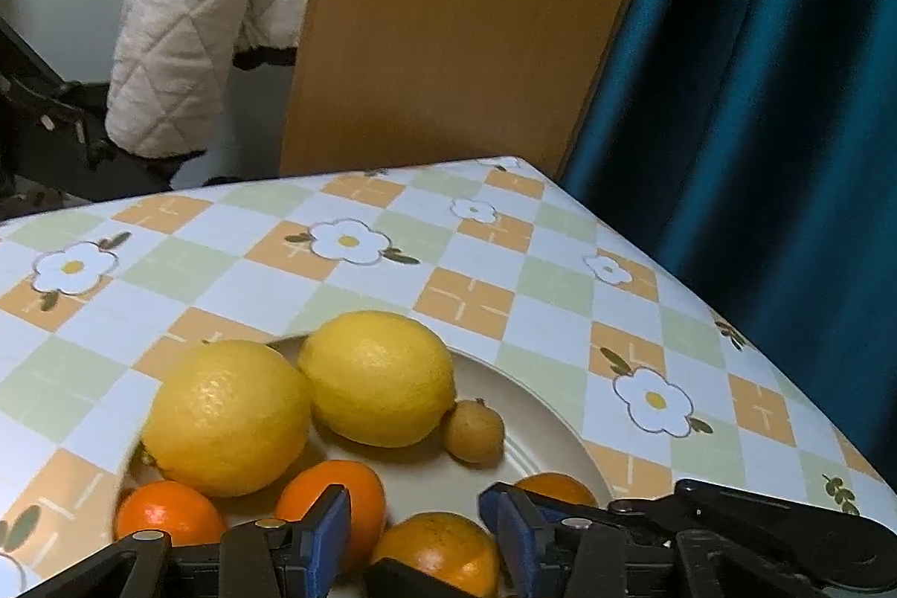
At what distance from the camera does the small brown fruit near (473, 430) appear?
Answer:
Roughly 232 mm.
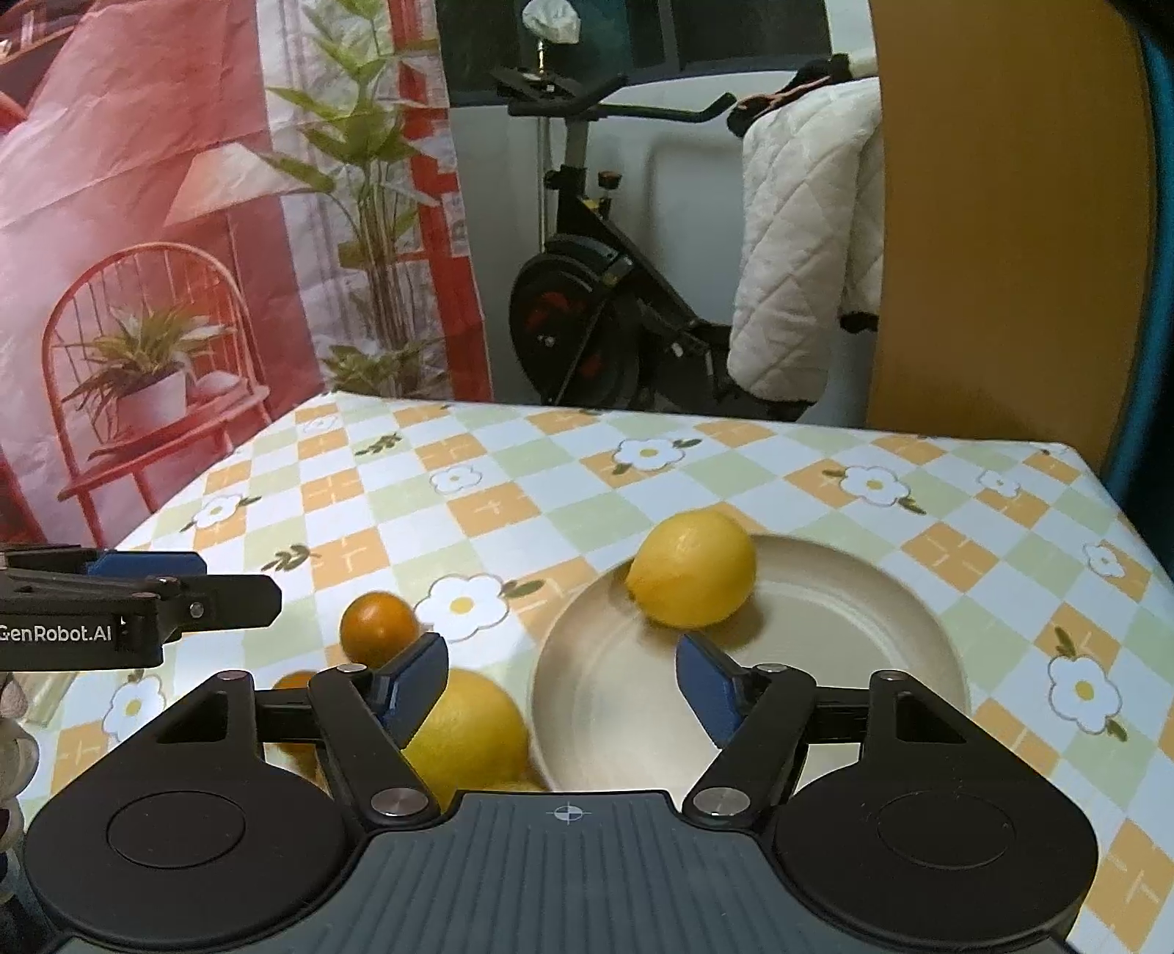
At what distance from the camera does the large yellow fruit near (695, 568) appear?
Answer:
Roughly 241 mm.
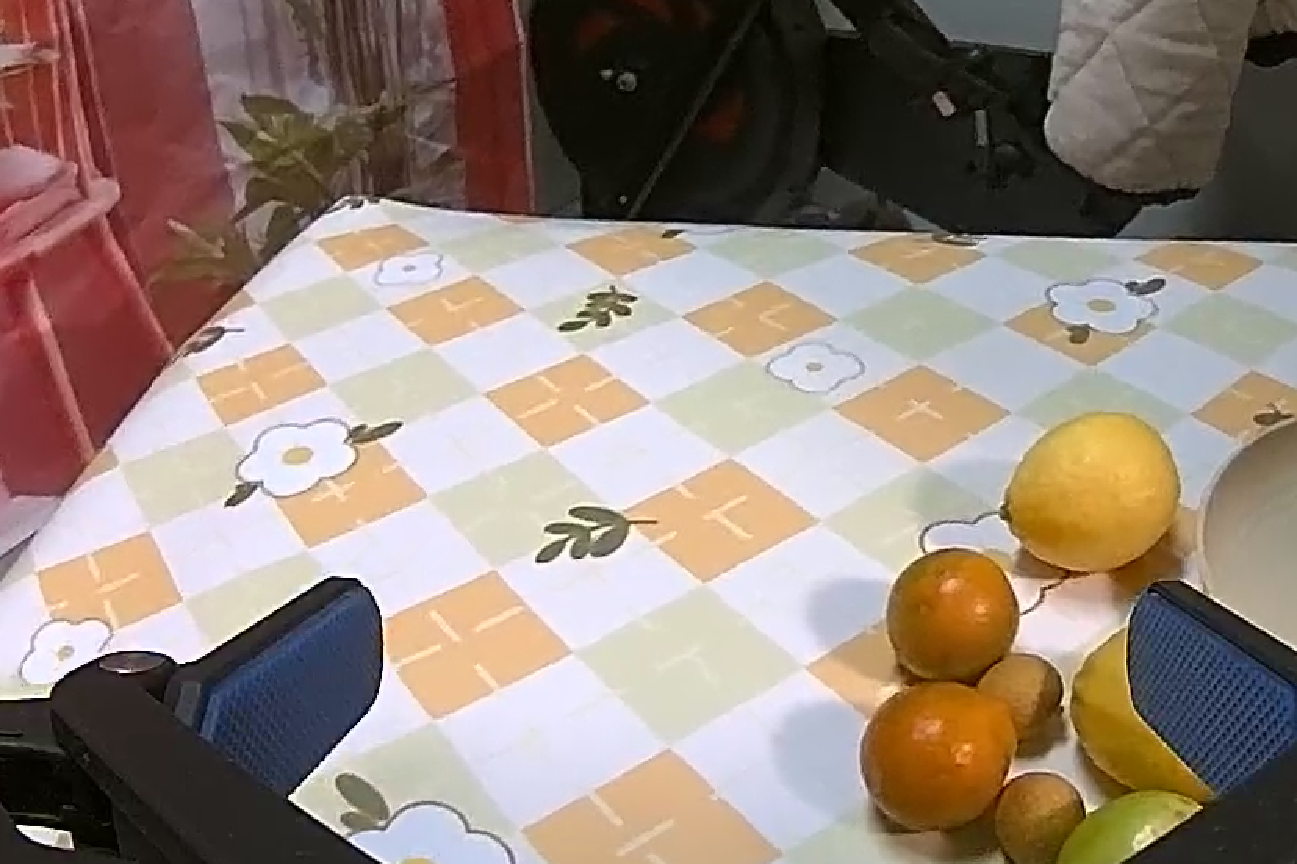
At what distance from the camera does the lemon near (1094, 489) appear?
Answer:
Roughly 388 mm.
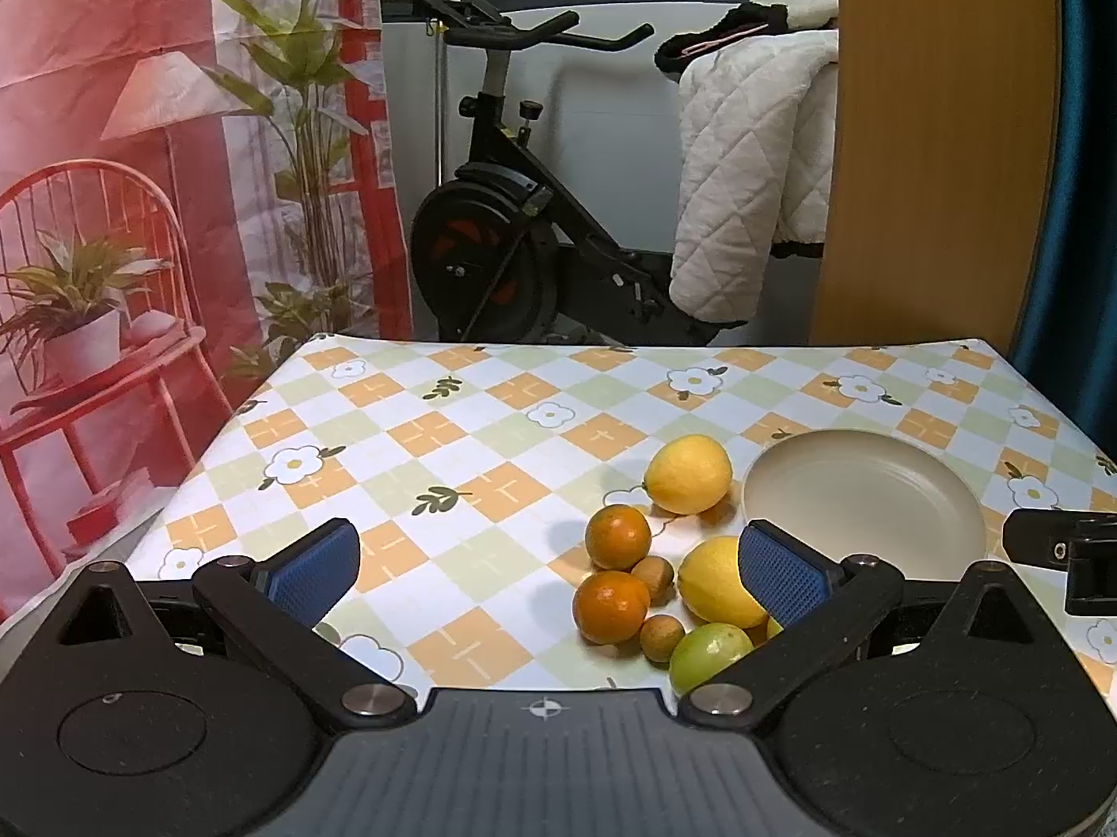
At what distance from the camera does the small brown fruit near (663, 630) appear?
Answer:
Roughly 304 mm.
